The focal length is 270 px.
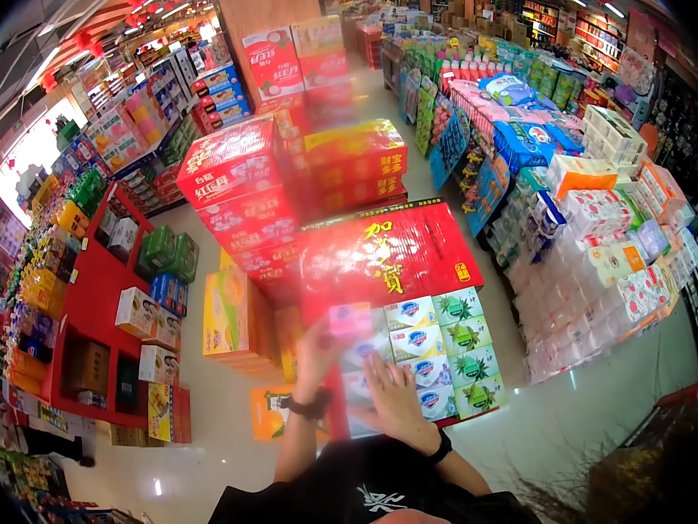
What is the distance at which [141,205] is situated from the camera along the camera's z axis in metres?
2.256

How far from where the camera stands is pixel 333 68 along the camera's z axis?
1.160 m

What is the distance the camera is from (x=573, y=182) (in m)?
0.786

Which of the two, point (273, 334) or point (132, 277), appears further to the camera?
point (132, 277)

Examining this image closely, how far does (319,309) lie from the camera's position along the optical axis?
0.585 meters

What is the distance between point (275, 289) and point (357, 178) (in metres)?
0.559

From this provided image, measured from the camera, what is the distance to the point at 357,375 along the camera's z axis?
458 millimetres

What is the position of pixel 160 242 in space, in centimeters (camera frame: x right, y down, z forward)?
(-146.0, -15.6, 169.8)

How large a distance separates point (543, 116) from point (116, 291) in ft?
9.994

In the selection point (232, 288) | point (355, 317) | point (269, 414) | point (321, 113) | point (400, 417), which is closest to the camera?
point (400, 417)

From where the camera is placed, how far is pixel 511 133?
114.7 centimetres

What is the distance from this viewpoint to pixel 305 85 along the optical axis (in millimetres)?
1238

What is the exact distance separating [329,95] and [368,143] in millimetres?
749

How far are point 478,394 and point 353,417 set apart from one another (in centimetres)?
23.7

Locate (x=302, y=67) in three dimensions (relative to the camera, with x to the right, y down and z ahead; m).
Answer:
(-0.248, -1.045, 1.150)

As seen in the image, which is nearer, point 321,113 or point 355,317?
point 355,317

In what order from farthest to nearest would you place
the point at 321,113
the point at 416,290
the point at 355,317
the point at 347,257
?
the point at 321,113
the point at 347,257
the point at 416,290
the point at 355,317

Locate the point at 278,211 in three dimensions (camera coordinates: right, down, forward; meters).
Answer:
(-0.202, -0.143, 0.741)

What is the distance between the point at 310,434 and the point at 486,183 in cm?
163.8

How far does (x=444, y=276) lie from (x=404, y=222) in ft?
0.571

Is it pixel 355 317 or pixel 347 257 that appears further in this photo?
pixel 347 257

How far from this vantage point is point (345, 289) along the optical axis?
0.587 meters

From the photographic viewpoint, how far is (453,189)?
1.820 meters
